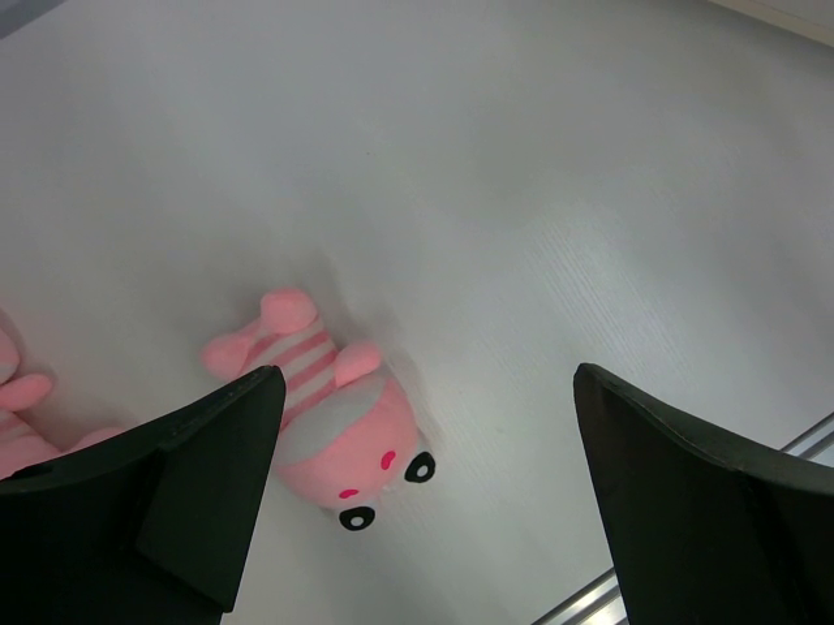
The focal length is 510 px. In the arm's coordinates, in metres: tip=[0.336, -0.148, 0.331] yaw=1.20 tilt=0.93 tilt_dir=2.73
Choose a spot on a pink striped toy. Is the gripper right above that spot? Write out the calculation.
Pink striped toy: pixel (348, 442)
Going straight down, the gripper lands at: (413, 354)
Offset right in the image ≈ -0.049 m
Offset up in the image ≈ -0.063 m
Image right, in the arm's axes = (cos(yaw), sin(yaw)) = (cos(1.20), sin(1.20)) = (0.362, 0.932)
Image up, in the arm's axes = (-sin(yaw), cos(yaw)) = (-0.932, 0.362)
Move = offset right × image right + offset up × image up = -0.049 × (0.362, 0.932) + (-0.063) × (-0.932, 0.362) = (0.041, -0.068) m
Target = tip + move = (0.336, -0.148) + (0.041, -0.068) = (0.377, -0.216) m
Distance to move = √(0.041² + (-0.068)²) = 0.079 m
Lined up (within 0.02 m)? 0.079 ≥ 0.02, so no
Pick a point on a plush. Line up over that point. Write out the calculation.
Plush: pixel (24, 448)
Going straight down, the gripper lands at: (413, 354)
Offset right in the image ≈ -0.297 m
Offset up in the image ≈ -0.069 m
Image right, in the arm's axes = (cos(yaw), sin(yaw)) = (cos(1.20), sin(1.20)) = (0.362, 0.932)
Image up, in the arm's axes = (-sin(yaw), cos(yaw)) = (-0.932, 0.362)
Move = offset right × image right + offset up × image up = -0.297 × (0.362, 0.932) + (-0.069) × (-0.932, 0.362) = (-0.043, -0.302) m
Target = tip + move = (0.336, -0.148) + (-0.043, -0.302) = (0.293, -0.450) m
Distance to move = √((-0.043)² + (-0.302)²) = 0.305 m
Lined up before moving (within 0.02 m)? 0.305 ≥ 0.02, so no
